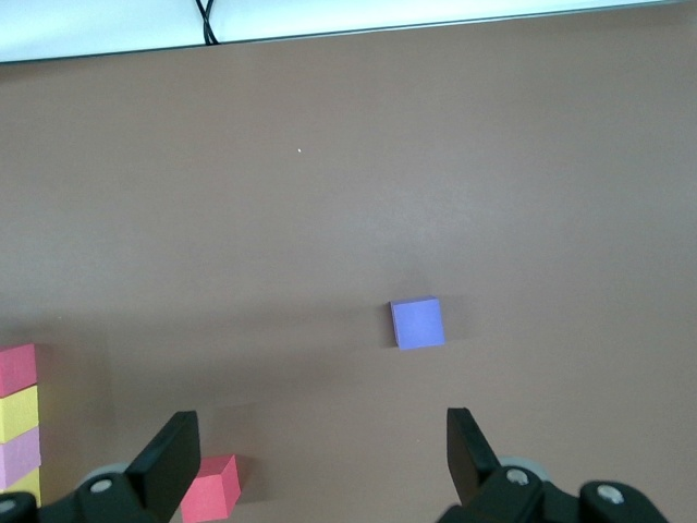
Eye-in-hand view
Give me the depth of the spot at (49, 172). In inches, please. Round it.
Answer: 24 in
Work out how far the spot at (212, 287) is from the camera's viewpoint. In inches, please. Round it.
Answer: 24 in
How far is the spot at (387, 350) from me, looking through this camera, in inches? Round it.
Answer: 24 in
